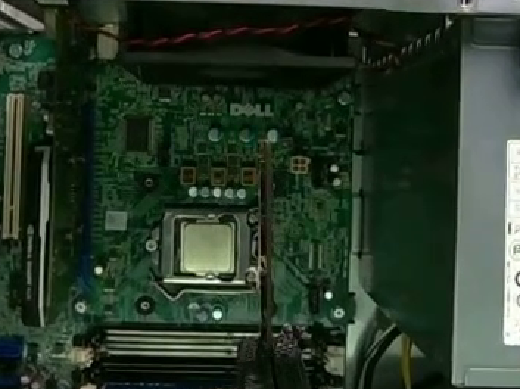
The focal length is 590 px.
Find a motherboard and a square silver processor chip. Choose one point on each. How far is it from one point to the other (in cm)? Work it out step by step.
Motherboard: at (105, 271), depth: about 35.6 cm
Square silver processor chip: at (206, 242), depth: about 35.3 cm
Gap across the image: about 6.5 cm
Depth gap = 35.6 - 35.3 = 0.3 cm
Straight-line distance = sqrt(gap across the image^2 + depth gap^2) = sqrt(6.5^2 + 0.3^2) = 6.5 cm
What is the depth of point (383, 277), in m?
0.317
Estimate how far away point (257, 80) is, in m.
0.309
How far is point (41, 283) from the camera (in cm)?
28.5
